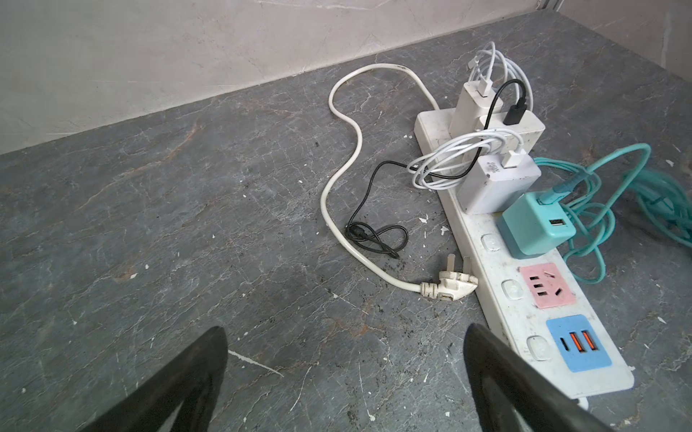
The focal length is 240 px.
Compared with the jaws, is the power strip seen at <558, 336> on the left or the right?

Right

Tell me the sideways distance I'd have to cover to line up with the teal plug seen at <534, 225>.

0.155 m to the right

Along the approach axis only, how far from the fingertips to the teal plug seen at <534, 225>?

About 0.108 m

the depth at the power strip seen at <558, 336>?

About 0.194 m

